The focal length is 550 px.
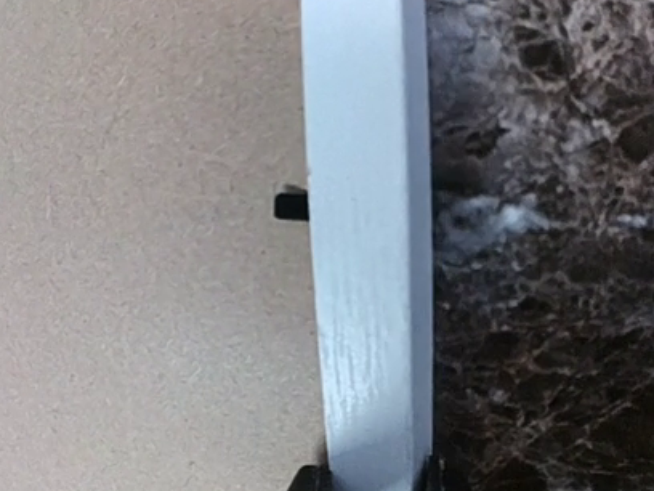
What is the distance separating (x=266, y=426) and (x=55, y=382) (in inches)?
2.60

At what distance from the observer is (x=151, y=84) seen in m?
0.096

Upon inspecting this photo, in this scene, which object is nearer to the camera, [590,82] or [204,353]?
[590,82]

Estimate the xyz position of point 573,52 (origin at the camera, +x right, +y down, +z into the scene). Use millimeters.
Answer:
(37, -29, 74)

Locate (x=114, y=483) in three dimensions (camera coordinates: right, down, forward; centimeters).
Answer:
(-5.8, 6.5, 13.3)

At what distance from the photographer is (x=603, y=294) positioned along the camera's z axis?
3.17 inches

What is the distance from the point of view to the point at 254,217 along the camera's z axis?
0.094m

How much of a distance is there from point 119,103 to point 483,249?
74mm

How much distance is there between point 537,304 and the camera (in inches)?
3.36

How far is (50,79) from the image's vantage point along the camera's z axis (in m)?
0.108

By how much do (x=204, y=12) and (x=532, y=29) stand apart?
2.18 inches

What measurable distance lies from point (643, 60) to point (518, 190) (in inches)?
1.13

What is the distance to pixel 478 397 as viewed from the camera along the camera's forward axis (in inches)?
3.68

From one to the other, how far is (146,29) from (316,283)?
5.7 cm

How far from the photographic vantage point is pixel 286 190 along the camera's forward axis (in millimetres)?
90

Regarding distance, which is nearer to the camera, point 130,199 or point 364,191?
point 364,191

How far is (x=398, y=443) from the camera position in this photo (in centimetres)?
8.3

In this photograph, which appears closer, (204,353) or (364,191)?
(364,191)

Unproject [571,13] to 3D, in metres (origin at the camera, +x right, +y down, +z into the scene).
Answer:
(0.037, -0.035, 0.072)

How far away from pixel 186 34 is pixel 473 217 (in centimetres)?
5.9

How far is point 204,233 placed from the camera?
0.099 meters
